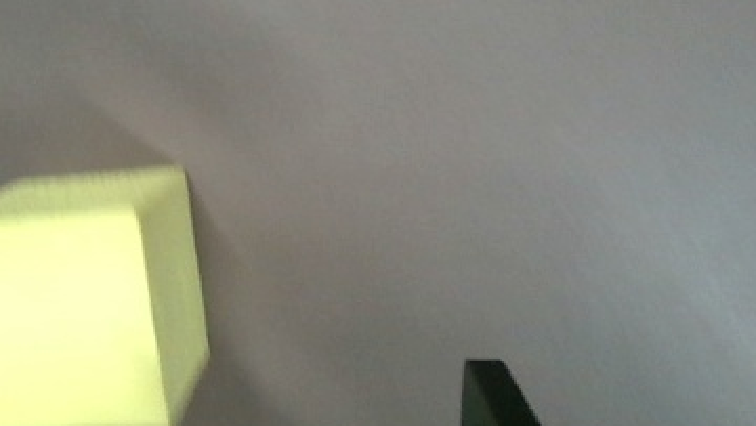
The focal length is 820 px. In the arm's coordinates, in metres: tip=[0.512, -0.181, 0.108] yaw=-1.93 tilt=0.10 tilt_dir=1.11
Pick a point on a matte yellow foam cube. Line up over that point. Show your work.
Matte yellow foam cube: at (70, 273)
Going straight down, the gripper lands at: (278, 249)
Gap right in the image ≈ -0.052 m
Gap up in the image ≈ 0.009 m (measured parallel to the ground, though from here the point appears below the landing spot)
Image right, in the arm's axes = (cos(yaw), sin(yaw)) = (cos(-1.93), sin(-1.93)) = (-0.352, -0.936)
Image up, in the arm's axes = (-sin(yaw), cos(yaw)) = (0.936, -0.352)
Move = gap right × image right + gap up × image up = -0.052 × (-0.352, -0.936) + 0.009 × (0.936, -0.352) = (0.027, 0.046) m
Goal = tip + move = (0.512, -0.181) + (0.027, 0.046) = (0.539, -0.135) m
Distance to move = √(0.027² + 0.046²) = 0.053 m
Already lined up (within 0.02 m)? 0.053 ≥ 0.02, so no
